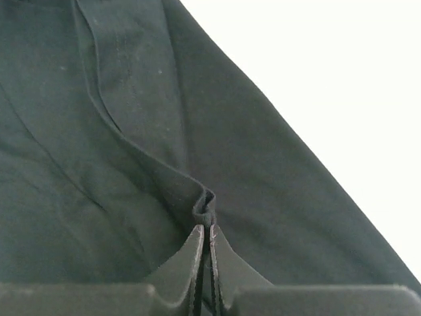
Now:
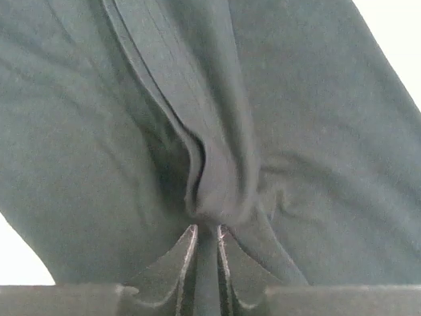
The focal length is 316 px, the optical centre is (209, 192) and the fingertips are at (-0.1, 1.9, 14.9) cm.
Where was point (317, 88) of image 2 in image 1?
[236, 152]
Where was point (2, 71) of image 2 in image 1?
out of view
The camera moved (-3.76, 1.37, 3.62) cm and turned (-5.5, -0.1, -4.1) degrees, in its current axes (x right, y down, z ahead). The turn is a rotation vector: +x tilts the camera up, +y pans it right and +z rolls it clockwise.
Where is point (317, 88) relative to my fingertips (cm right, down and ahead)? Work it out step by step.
Match in image 1: (236, 152)
Lens distortion: small
Corrected for the turn = (236, 152) rotated by (5.5, 0.1, 4.1) degrees = (241, 123)
Disparity in x = 241 - 317 = -76 px
Pixels from centre = 241 - 209 = 32 px
Depth = (focal length * move right - pixels from centre * move ahead) / disparity = (316 * (-3.76) - 32 * 3.62) / (-76) = (-1188.16 - 115.84) / (-76) = -1304 / (-76) = 17.2 cm
Right of the camera = (x - centre x) * depth / focal length = (317 - 209) * 17.2 / 316 = 5.9 cm
Down from the camera = (y - centre y) * depth / focal length = (88 - 192) * 17.2 / 316 = -5.7 cm
Offset = (right, down, depth) - fingertips = (5.9, -5.7, 17.2) - (-0.1, 1.9, 14.9) = (6.0, -7.6, 2.3) cm
Would the fingertips close on that exact spot? no
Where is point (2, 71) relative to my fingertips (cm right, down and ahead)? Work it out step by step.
Match in image 1: out of view, so can't triangulate
Depth by eye ~ 15.7 cm
Right of the camera ~ -10.5 cm
Down from the camera ~ -6.1 cm
Offset = (right, down, depth) - fingertips = (-10.5, -6.1, 15.7) - (-0.1, 1.9, 14.9) = (-10.4, -8.0, 0.8) cm
Would the fingertips close on that exact spot? no
